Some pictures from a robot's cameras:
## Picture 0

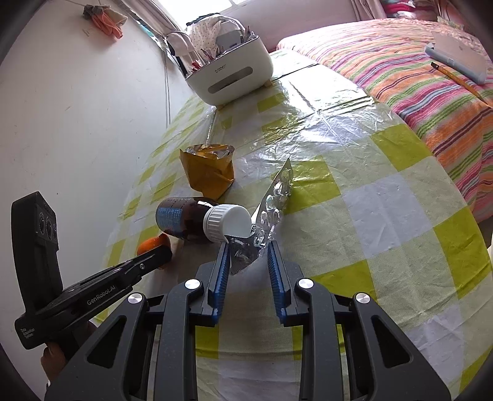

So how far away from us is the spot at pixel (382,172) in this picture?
Maybe 12.7 centimeters.
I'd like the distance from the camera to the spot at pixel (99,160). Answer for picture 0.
About 54.4 centimeters from the camera.
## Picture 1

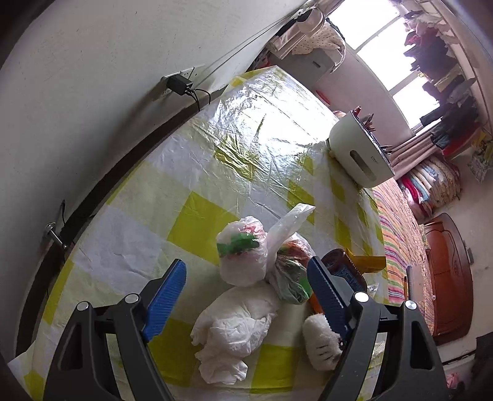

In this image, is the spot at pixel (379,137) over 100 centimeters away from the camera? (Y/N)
Y
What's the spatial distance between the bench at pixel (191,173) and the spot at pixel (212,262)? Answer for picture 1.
roughly 9.0 centimeters
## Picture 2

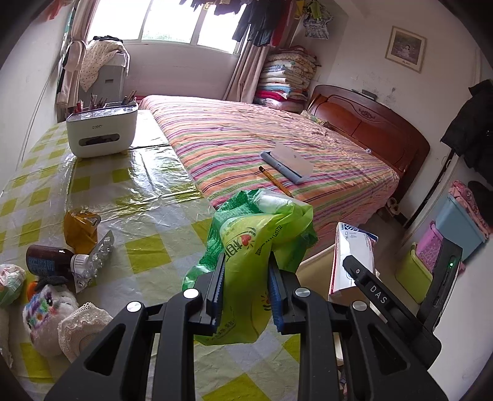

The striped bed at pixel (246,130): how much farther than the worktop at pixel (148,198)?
Depth difference is 45.0 centimeters.
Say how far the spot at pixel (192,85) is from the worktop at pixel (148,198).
Looks like 259.2 centimeters.
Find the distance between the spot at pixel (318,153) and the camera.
It's 84.7 centimeters away.
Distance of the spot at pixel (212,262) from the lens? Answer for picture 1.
It's roughly 15.7 centimeters from the lens.
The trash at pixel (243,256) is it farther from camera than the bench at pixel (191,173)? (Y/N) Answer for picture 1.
N
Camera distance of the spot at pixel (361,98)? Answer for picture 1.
Somewhere near 186.6 centimeters.
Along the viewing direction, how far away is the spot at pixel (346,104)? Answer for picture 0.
It's 20.3 centimeters away.
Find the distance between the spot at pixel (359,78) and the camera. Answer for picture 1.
Looks like 167.3 centimeters.
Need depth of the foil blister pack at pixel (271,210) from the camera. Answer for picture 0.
Looks like 12.8 centimeters.
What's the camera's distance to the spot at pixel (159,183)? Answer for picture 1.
About 15.9 centimeters.
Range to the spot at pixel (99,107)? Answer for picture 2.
35.0 centimeters from the camera.
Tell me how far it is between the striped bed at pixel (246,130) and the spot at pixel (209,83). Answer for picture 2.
I get 218.9 centimeters.
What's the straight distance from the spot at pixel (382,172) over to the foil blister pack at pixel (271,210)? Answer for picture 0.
10.0 centimeters or so.
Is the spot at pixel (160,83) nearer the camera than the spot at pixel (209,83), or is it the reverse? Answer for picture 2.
The spot at pixel (160,83) is nearer the lens.
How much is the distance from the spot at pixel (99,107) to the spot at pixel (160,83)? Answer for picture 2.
Just about 220.2 centimeters.
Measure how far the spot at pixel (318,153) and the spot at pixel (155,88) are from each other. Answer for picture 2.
It's about 229.9 centimeters.
